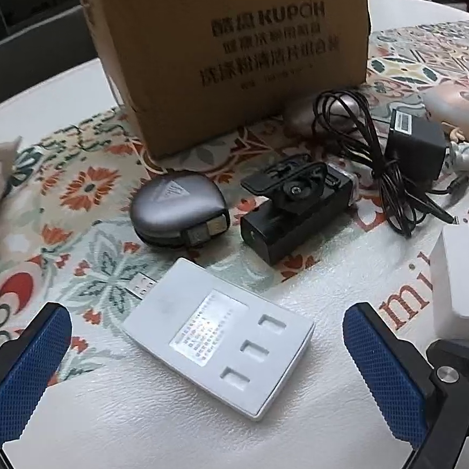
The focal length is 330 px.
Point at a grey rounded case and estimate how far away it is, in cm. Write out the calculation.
Pixel: (178, 209)
Opposite edges: (129, 217), (226, 203)
Apparent span = √((226 - 129)² + (217 - 203)²) = 98 px
Real span ≈ 5.4 cm
Distance from the camera = focal length · real span / apparent span = 330 · 5.4 / 98 = 18.2 cm
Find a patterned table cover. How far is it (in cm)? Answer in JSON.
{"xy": [157, 464], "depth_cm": 10.7}
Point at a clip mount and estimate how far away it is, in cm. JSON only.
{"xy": [294, 209], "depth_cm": 15.9}
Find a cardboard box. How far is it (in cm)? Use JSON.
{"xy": [232, 44], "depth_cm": 20.8}
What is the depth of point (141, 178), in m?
0.244
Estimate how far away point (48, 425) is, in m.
0.122
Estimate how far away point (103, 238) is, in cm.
20.6
